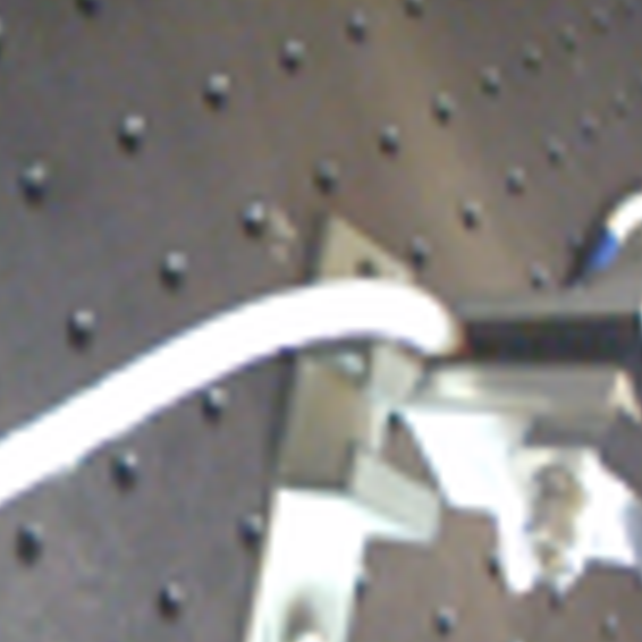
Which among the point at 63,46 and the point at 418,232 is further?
the point at 418,232

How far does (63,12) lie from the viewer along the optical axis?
7.25 inches

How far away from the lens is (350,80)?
23.6 centimetres

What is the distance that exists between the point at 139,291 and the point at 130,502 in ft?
0.113

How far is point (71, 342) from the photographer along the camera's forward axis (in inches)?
7.39

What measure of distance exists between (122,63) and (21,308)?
0.157 feet

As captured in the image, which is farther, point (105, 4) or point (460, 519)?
point (460, 519)

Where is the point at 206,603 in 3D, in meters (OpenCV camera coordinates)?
(-0.026, 0.048, 0.199)

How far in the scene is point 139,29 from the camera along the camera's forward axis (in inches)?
7.72

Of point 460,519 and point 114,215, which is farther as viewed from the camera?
point 460,519

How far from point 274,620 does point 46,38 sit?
112mm

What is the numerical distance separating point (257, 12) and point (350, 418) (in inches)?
3.11

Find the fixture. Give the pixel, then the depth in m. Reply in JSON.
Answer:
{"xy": [333, 502], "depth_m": 0.197}

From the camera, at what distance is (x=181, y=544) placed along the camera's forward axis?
19.5cm

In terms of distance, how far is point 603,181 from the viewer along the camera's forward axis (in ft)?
1.032

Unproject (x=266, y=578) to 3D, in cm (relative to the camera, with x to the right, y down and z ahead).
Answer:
(-1.3, 4.5, 20.5)

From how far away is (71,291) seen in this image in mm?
182

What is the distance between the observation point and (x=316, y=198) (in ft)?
0.742
